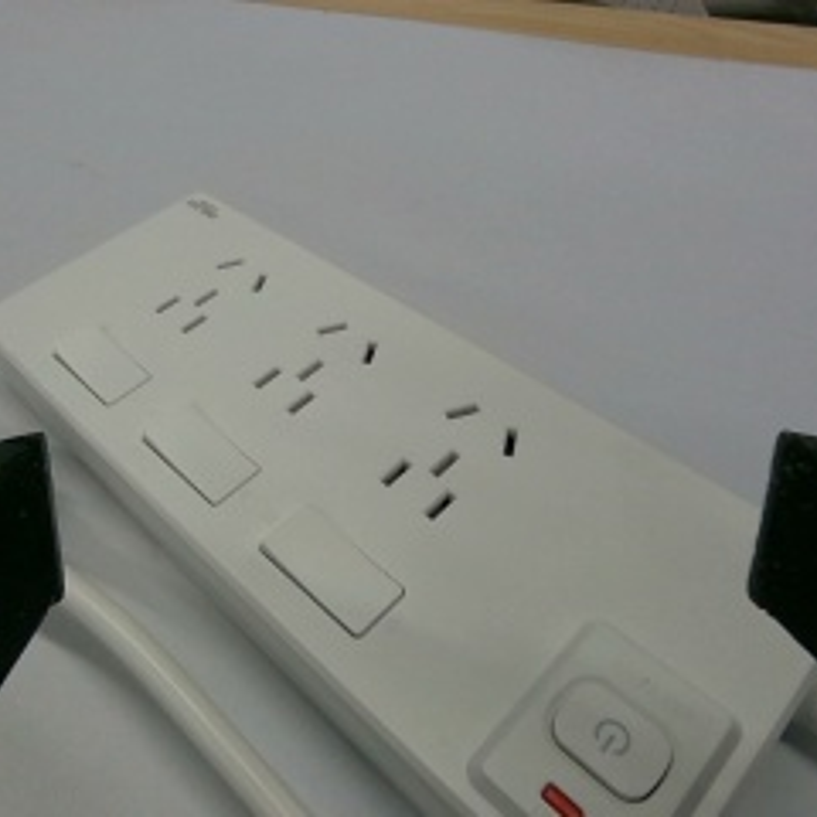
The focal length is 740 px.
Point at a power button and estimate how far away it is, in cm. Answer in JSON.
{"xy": [611, 737], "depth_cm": 12.0}
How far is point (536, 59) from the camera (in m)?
0.339
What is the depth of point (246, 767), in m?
0.126
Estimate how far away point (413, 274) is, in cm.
24.4
